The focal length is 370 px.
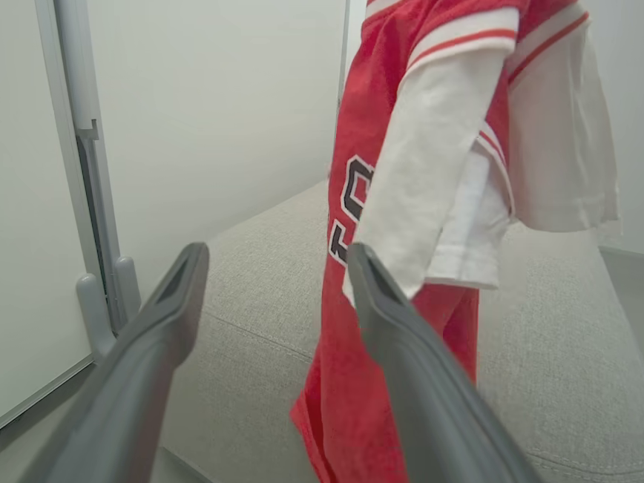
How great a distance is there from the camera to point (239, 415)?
1.216ft

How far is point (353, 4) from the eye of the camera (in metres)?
1.23

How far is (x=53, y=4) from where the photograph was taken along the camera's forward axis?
1.493ft

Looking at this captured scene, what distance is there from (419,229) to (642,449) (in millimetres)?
272

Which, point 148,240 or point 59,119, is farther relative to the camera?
point 148,240

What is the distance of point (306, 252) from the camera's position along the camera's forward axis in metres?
0.47

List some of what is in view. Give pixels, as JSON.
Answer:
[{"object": "red white-trimmed jersey", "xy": [362, 357]}]

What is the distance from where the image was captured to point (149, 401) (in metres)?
0.07

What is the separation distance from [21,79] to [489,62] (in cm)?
57.7

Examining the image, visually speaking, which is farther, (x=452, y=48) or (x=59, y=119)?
(x=59, y=119)

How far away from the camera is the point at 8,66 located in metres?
0.42

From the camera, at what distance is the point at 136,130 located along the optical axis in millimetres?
631

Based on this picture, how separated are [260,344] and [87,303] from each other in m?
0.45

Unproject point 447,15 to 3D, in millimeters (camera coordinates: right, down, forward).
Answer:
(54, -98, 157)

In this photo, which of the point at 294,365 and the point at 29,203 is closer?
the point at 294,365

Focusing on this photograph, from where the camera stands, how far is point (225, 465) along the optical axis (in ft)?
1.35

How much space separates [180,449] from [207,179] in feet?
1.90

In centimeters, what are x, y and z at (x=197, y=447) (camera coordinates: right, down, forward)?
(-14.8, 24.6, 42.7)
